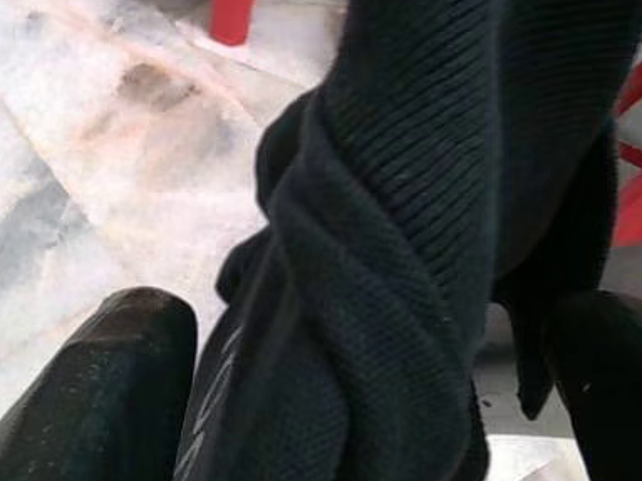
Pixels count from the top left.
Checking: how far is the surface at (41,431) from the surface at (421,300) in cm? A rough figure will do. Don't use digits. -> four centimetres
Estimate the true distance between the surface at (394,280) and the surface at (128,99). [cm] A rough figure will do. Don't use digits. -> one hundred two centimetres
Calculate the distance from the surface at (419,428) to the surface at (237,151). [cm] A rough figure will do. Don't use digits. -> one hundred centimetres
